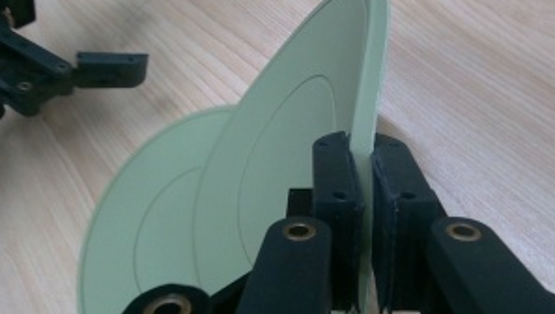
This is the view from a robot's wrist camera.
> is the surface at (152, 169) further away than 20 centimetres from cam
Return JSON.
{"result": true}
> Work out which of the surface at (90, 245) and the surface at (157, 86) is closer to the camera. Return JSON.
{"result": "surface at (90, 245)"}
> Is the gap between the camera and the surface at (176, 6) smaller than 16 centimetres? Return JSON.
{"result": false}
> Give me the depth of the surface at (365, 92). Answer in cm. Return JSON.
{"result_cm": 11.2}
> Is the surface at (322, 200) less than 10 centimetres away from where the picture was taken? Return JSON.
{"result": true}
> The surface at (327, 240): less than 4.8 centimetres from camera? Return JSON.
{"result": false}
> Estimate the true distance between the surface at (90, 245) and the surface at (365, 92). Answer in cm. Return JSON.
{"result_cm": 19.9}
